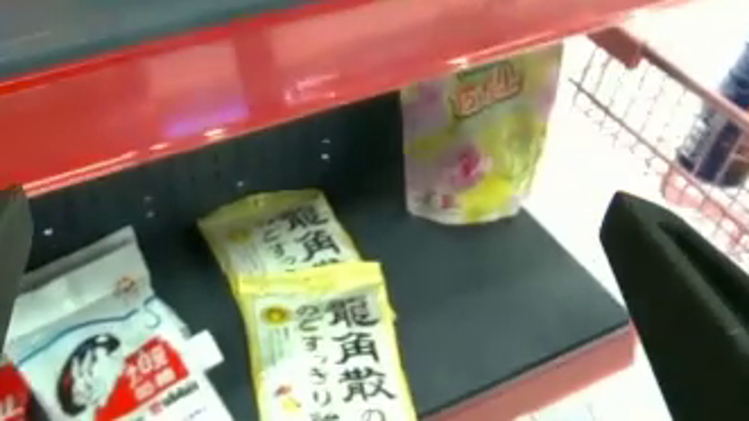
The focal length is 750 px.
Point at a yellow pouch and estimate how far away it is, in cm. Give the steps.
Pixel: (329, 383)
Edge pixels: (255, 374), (396, 353)
Size in pixels = sqrt((396 - 255)^2 + (374 - 353)^2) = 143 px
True size ≈ 12.0 cm
Distance = focal length * true size / size in pixels = 750 * 12.0 / 143 = 62.9 cm
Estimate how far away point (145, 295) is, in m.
0.636
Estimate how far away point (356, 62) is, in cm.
29.1
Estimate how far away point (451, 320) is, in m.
0.679
